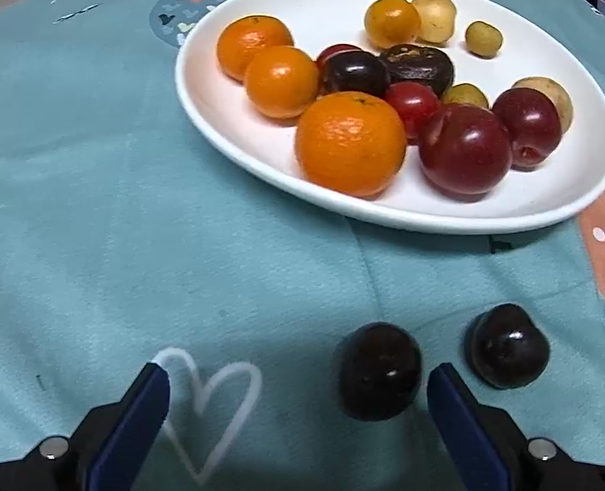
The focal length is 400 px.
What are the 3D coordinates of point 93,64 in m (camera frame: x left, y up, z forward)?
(0.150, 0.132, 0.241)

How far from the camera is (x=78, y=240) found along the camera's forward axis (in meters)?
0.17

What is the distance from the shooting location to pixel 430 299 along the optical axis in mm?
150

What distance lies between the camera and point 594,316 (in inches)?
5.69

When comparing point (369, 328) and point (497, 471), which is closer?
point (497, 471)

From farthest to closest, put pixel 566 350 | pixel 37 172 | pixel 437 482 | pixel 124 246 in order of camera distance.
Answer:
1. pixel 37 172
2. pixel 124 246
3. pixel 566 350
4. pixel 437 482

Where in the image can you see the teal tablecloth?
(68, 237)

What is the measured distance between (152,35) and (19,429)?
10.66 inches

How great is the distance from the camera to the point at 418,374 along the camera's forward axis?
117 mm

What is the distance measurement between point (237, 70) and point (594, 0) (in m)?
1.05

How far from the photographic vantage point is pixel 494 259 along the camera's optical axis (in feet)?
0.53

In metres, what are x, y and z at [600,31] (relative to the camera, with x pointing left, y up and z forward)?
(-0.312, 0.228, 0.290)

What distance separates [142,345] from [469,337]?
124 millimetres

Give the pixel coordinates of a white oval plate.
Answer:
[231, 133]

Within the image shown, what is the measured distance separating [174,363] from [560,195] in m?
0.18

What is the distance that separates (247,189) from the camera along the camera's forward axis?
0.583ft

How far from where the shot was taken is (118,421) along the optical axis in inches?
3.18

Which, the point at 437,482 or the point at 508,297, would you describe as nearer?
the point at 437,482

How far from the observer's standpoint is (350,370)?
0.12m
